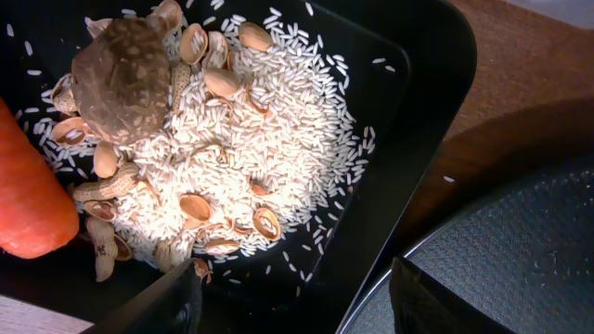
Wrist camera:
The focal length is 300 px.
range to the shallow black tray seen at (407, 56) from gripper tips (inches):
4.8
